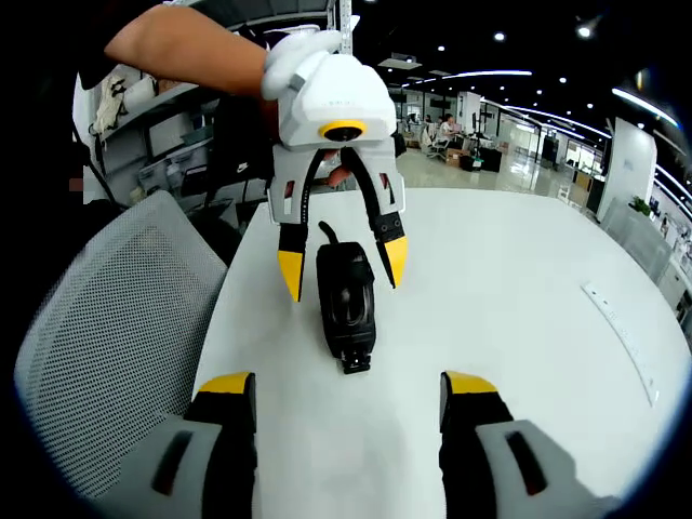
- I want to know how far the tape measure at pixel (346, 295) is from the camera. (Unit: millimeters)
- The depth is 177 millimeters.
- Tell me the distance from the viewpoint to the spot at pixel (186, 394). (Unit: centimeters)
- It's 17.0 centimeters away.
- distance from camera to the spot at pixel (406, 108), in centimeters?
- The camera is 479.4 centimeters from the spot at pixel (406, 108).
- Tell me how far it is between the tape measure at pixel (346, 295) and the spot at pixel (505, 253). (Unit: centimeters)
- roughly 31.2 centimeters
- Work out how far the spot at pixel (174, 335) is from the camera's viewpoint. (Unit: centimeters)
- 19.6 centimeters.
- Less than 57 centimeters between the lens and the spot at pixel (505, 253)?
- yes
